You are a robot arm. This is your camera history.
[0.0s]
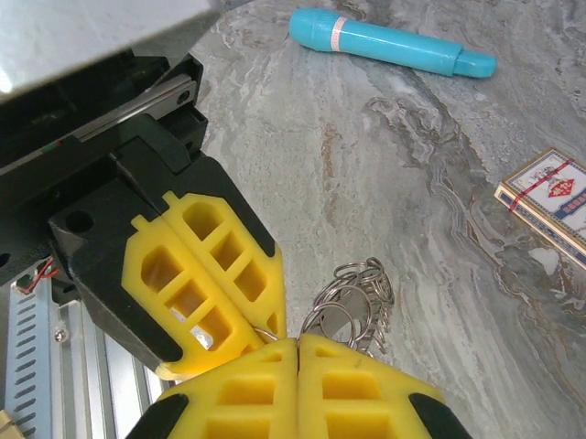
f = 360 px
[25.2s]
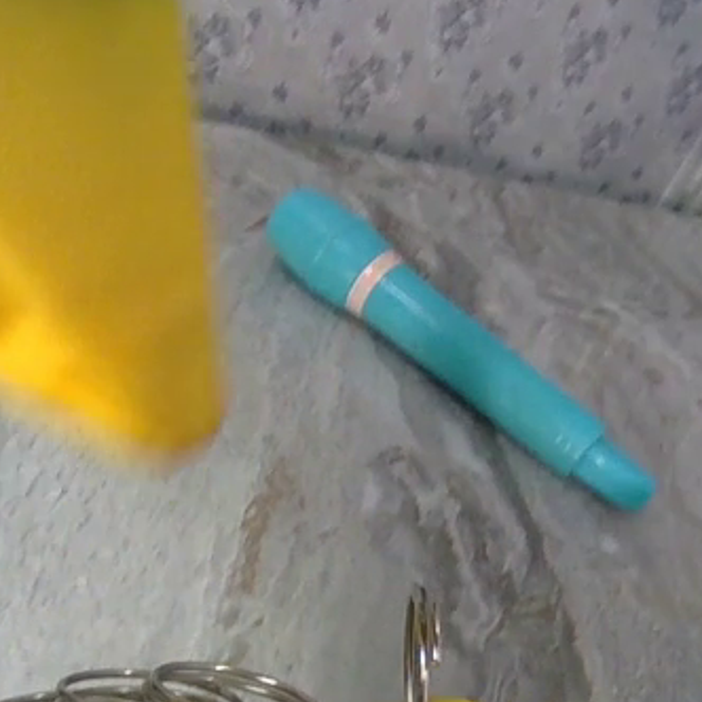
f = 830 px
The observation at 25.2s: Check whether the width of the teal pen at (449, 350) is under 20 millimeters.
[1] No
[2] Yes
[1] No
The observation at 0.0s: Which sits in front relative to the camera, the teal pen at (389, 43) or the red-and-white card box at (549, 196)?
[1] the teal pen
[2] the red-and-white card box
[2] the red-and-white card box
